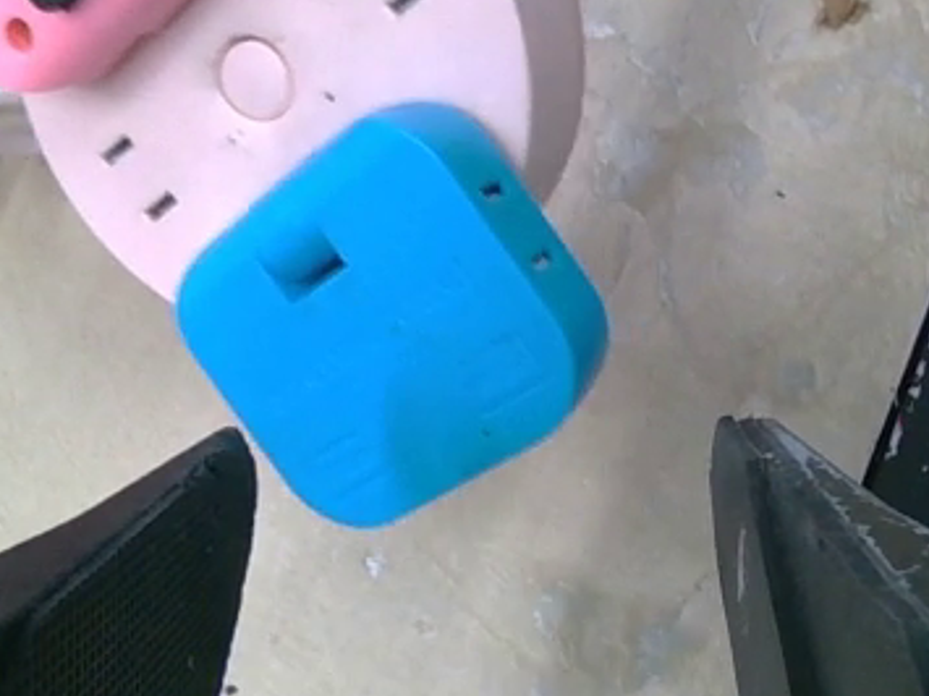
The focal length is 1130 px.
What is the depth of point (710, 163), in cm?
29.9
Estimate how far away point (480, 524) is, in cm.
26.8
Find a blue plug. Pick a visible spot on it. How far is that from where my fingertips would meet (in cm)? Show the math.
Where the fingertips would meet: at (498, 438), depth ≈ 14.8 cm
Blue plug: at (391, 307), depth ≈ 17.0 cm
Forward = object depth − fingertip depth = 17.0 − 14.8 = 2.2 cm
Right of the fingertips ≈ -1.7 cm
Down from the fingertips ≈ -1.6 cm
Straight-line distance = √(forward² + right² + down²) = √(2.2² + (-1.7)² + (-1.6)²) = 3.2 cm
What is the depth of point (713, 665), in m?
0.245
